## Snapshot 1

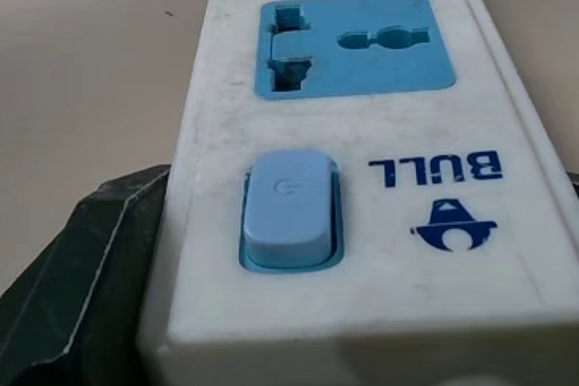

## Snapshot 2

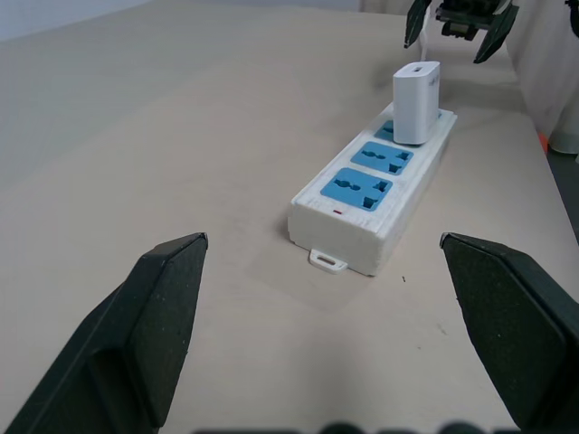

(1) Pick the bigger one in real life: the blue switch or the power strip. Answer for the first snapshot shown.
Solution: The power strip
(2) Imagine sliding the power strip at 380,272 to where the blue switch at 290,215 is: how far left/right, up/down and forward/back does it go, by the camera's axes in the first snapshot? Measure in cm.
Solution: Left by 1.0cm, up by 0.6cm and forward by 0.2cm
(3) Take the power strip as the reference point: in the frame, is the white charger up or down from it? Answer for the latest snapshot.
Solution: Up
